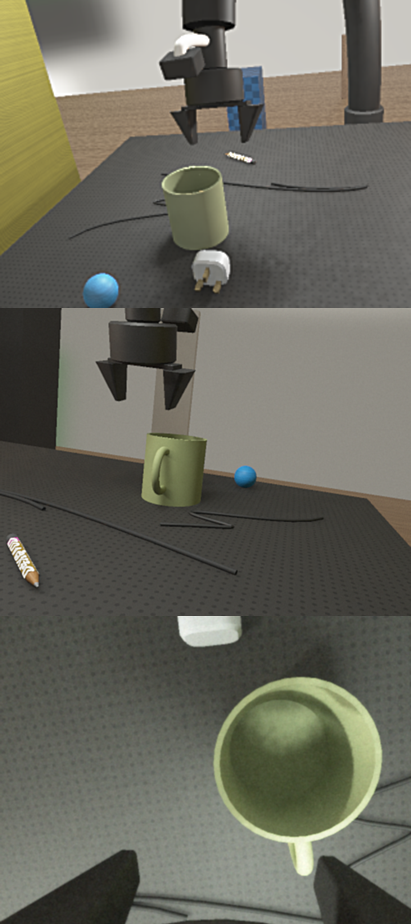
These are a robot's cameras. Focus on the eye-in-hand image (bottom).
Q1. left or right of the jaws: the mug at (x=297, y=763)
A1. Right.

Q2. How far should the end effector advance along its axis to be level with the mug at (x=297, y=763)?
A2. Roughly 12.5 centimeters.

